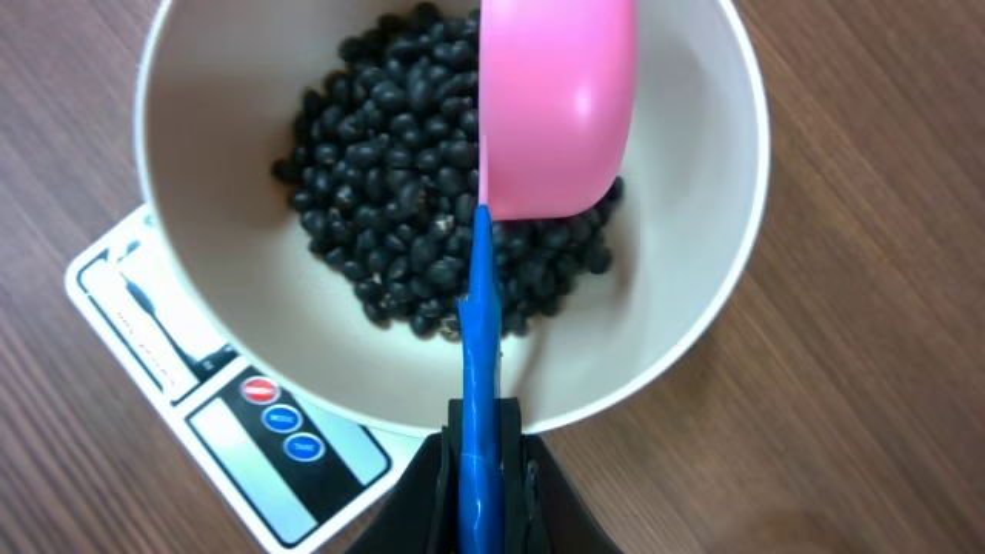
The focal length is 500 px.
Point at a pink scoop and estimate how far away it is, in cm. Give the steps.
Position in the image: (559, 43)
Opposite edges: (479, 110), (631, 110)
Span in the image = 631 - 479 = 152 px
Real span ≈ 3.6 cm
Depth = focal length · real span / span in the image = 500 · 3.6 / 152 = 11.8 cm
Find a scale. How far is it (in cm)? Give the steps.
Position in the image: (299, 467)
Opposite edges: (71, 264), (362, 510)
Span in the image = √((362 - 71)² + (510 - 264)²) = 381 px
Real span ≈ 15.5 cm
Depth = focal length · real span / span in the image = 500 · 15.5 / 381 = 20.3 cm
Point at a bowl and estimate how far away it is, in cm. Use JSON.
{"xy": [237, 54], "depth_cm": 15.1}
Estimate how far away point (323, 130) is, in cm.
17.7
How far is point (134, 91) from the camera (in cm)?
22.7
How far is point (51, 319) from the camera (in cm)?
21.2
